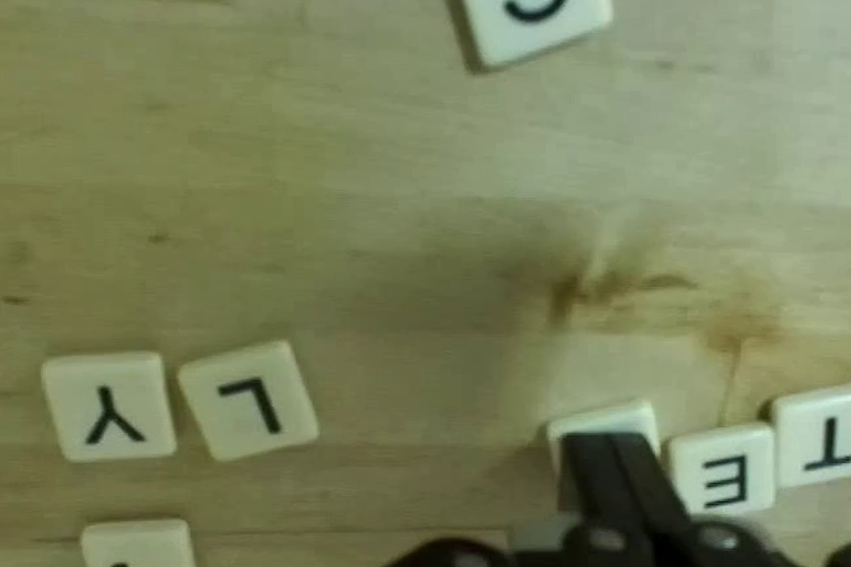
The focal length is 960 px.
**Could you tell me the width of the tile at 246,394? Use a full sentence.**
The tile at 246,394 is approximately 19 millimeters in width.

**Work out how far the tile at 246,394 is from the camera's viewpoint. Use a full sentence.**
The tile at 246,394 has a depth from the camera of 159 millimeters.

